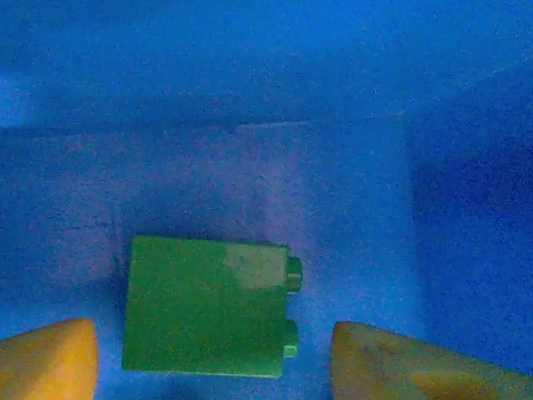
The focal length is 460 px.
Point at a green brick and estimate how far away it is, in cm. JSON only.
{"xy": [204, 306], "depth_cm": 10.9}
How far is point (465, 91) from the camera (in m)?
0.108
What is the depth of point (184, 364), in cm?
10.7
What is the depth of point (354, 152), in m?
0.131
